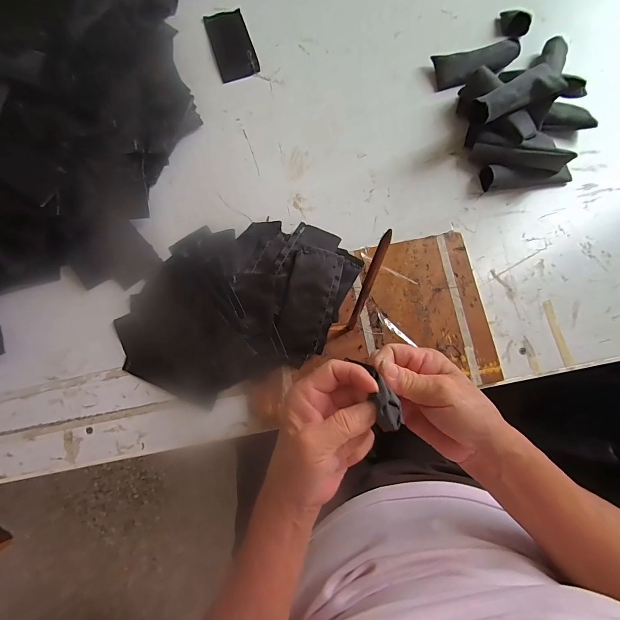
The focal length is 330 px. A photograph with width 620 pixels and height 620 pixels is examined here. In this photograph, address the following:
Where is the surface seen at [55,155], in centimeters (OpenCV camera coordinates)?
(-28.1, -17.0, 36.2)

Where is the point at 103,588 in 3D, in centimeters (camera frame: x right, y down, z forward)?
(-64.3, 86.7, 102.4)

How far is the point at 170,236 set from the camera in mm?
413

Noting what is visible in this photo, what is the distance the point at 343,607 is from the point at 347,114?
537 mm

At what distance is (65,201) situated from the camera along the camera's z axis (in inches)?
14.07

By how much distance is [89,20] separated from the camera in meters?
0.40

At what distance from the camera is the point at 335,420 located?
9.04 inches

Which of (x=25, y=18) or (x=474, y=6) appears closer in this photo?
(x=25, y=18)

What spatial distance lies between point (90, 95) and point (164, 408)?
0.38m

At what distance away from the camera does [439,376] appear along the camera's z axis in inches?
9.97

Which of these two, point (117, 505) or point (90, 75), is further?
point (117, 505)

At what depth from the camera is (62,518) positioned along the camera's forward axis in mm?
1076

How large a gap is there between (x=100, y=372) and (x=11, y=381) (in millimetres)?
103

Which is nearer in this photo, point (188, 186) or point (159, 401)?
point (159, 401)

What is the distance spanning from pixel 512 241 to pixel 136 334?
46.5cm

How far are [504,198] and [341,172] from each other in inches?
8.17

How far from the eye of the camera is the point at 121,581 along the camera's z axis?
1.02 m

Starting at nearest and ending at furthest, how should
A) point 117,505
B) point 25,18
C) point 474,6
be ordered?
point 25,18, point 474,6, point 117,505

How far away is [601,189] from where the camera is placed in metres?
0.41

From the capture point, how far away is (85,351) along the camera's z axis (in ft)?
1.27

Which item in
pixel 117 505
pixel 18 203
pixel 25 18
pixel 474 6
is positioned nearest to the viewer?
pixel 18 203

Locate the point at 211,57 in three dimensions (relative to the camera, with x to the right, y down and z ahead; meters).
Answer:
(-0.139, -0.356, 0.463)

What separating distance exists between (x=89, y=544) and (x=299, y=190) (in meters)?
1.30
